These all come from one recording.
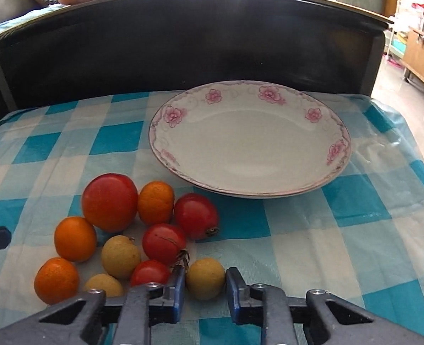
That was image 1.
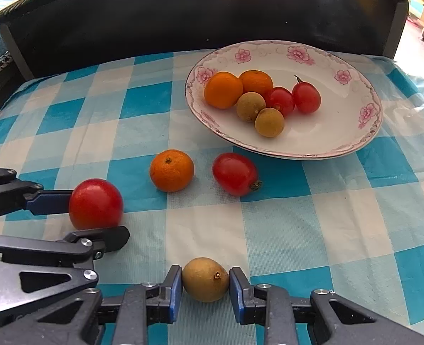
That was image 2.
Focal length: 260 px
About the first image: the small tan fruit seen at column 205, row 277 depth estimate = 0.129 m
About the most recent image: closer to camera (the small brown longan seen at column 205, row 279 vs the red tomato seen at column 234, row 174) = the small brown longan
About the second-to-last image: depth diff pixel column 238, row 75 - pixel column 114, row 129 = 0.047 m
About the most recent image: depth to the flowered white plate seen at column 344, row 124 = 0.223 m
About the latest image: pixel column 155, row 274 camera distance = 0.169 m
